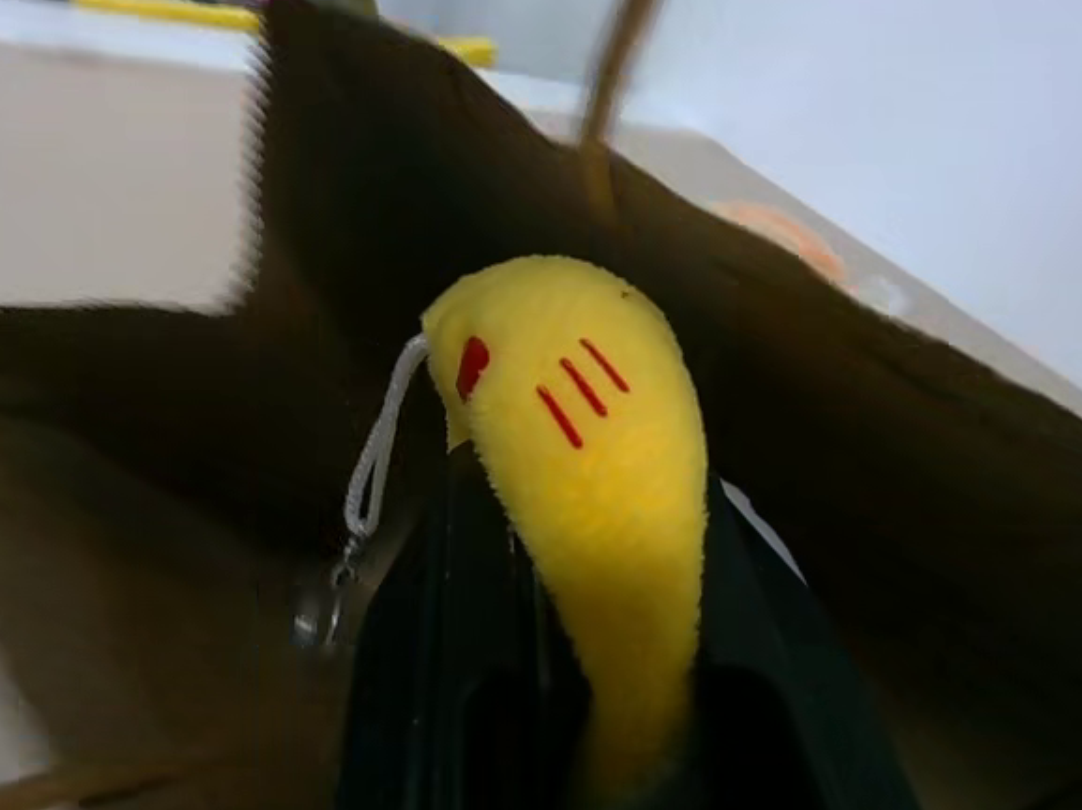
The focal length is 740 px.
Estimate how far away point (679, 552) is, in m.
0.059
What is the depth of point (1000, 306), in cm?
58.9
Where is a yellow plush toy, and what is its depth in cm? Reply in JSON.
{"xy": [595, 452], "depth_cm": 6.3}
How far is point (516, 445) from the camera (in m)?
0.066
